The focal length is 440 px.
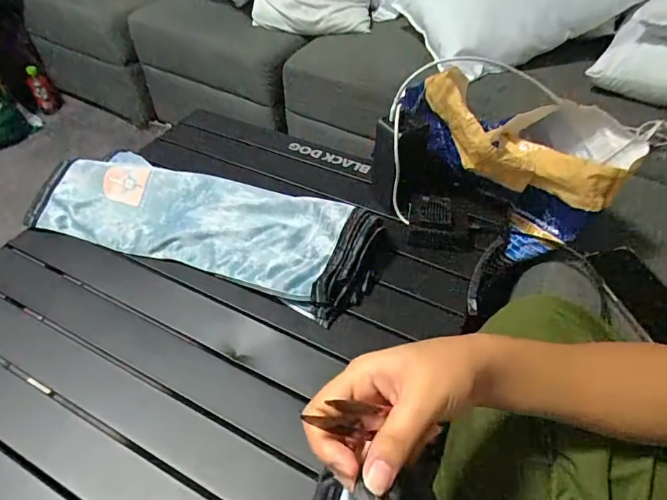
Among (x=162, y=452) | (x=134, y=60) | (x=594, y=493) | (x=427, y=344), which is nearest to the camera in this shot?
(x=427, y=344)

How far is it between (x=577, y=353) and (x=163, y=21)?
138.5 centimetres

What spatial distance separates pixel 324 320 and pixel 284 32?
936 millimetres

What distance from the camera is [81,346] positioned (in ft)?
1.615

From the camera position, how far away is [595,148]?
55.7 centimetres

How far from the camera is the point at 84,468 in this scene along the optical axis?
40.6 centimetres

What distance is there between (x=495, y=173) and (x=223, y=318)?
0.396 m

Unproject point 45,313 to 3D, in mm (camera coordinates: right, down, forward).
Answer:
(-346, 77, 524)

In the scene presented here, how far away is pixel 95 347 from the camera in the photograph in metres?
0.493

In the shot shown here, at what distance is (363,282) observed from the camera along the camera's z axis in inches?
20.98

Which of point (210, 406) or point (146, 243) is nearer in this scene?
point (210, 406)

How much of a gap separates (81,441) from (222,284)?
0.711ft

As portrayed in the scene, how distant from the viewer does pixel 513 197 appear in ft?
2.056

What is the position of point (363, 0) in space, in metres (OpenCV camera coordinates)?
(0.080, -0.661, 1.152)

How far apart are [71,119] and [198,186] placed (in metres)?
1.315

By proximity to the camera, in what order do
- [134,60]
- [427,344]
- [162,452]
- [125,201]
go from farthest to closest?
[134,60], [125,201], [162,452], [427,344]

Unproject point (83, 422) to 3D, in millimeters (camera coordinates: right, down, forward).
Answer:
(-252, 174, 438)

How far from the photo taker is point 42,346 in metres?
0.491

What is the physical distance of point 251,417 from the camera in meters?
0.437

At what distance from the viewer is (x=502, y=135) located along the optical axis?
24.06 inches

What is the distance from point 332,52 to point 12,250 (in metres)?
0.833

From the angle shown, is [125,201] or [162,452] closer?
[162,452]
